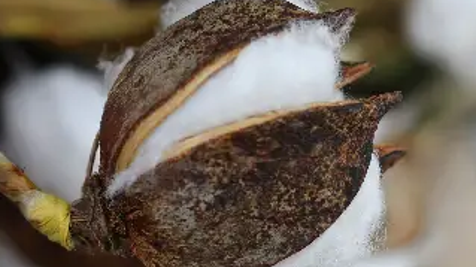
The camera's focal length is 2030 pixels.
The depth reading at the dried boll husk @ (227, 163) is 23.8 cm.
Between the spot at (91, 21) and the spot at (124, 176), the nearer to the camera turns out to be the spot at (124, 176).
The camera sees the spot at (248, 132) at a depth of 23.8 cm.
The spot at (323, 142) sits 23.8 cm from the camera.
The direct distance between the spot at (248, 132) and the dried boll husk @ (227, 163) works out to 0.4 cm.
